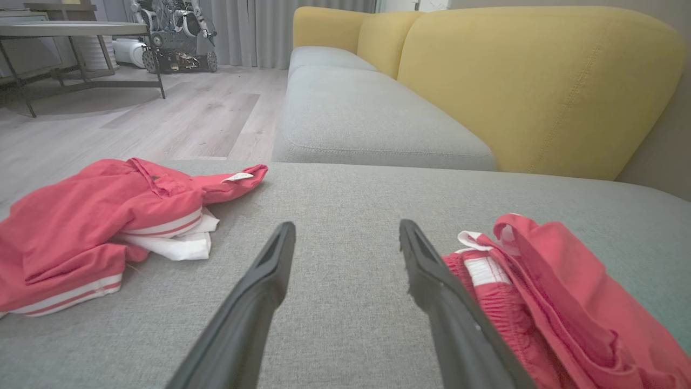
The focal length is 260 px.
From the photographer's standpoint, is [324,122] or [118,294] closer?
[118,294]

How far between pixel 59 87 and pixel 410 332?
275.3 cm

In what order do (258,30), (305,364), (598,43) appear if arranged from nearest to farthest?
(305,364) → (598,43) → (258,30)

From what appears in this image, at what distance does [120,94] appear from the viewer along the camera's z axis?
1.864 metres

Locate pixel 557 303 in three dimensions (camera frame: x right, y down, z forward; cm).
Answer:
(12.2, 5.6, 14.7)

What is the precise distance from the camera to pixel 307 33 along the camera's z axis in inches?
99.66

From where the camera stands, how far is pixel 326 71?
1243 mm

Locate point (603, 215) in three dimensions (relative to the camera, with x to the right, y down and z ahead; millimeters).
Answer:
(367, 13, 361)

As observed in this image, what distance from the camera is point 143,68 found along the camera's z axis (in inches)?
103.45

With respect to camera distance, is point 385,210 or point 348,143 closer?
point 385,210

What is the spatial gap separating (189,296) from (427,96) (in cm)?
117.7

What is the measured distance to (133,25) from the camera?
1.540m

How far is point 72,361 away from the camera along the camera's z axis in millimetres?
162

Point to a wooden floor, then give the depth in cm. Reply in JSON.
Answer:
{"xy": [162, 118], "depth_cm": 154.2}

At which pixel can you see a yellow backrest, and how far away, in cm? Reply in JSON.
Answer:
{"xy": [540, 81], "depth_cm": 60.1}

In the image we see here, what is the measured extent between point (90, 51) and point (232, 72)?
1.223 m

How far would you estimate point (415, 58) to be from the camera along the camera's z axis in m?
1.268

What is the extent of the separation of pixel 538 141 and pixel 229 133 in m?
1.405

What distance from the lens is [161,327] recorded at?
185 millimetres
